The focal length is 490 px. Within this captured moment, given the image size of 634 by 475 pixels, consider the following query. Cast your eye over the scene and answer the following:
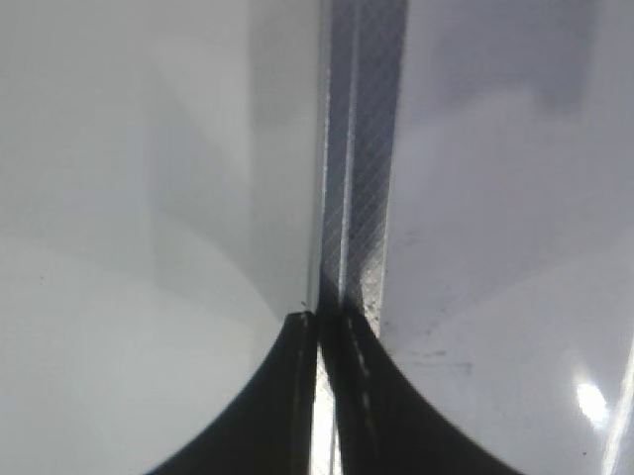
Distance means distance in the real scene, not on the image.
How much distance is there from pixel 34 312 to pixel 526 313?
130mm

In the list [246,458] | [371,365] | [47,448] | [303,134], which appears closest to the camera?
[246,458]

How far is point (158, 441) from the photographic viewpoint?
0.457ft

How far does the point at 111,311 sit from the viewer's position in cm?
12.4

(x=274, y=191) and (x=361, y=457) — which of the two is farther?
(x=274, y=191)

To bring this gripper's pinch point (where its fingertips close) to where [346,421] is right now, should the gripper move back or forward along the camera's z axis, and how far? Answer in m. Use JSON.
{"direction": "back", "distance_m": 0.026}

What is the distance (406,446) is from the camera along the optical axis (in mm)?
66

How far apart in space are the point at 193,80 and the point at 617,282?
4.91 inches

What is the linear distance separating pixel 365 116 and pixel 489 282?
0.186 feet

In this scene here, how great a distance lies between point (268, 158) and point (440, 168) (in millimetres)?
42

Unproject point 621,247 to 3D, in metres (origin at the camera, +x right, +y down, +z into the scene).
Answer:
(0.083, 0.007, 0.134)

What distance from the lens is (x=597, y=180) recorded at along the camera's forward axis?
12.7 centimetres

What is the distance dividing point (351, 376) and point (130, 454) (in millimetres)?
87

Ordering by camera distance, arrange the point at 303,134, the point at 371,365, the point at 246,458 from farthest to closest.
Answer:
the point at 303,134 → the point at 371,365 → the point at 246,458

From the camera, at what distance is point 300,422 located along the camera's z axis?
73mm

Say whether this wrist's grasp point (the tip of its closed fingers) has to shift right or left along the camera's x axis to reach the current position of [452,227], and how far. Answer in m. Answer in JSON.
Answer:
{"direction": "right", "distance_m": 0.032}

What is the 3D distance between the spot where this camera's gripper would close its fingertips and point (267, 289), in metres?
0.024

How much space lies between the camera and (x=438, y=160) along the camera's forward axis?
0.393ft

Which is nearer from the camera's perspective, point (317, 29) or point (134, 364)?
point (317, 29)

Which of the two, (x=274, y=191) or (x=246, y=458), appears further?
(x=274, y=191)

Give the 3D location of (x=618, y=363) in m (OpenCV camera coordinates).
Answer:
(0.089, 0.042, 0.145)

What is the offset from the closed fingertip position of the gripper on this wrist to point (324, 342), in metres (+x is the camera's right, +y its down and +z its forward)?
(-0.001, -0.004, 0.005)

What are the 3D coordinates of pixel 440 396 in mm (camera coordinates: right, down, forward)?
(35, 50, 139)

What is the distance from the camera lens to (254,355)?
0.434 ft

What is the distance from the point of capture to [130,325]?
0.413 ft

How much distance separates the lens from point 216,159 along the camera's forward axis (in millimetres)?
117
